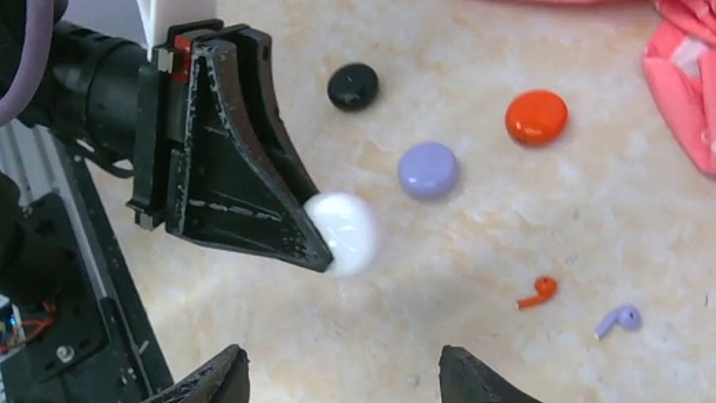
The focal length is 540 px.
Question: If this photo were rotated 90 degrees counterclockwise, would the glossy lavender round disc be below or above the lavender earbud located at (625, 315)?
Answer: Below.

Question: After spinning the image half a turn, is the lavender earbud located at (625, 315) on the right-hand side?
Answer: No.

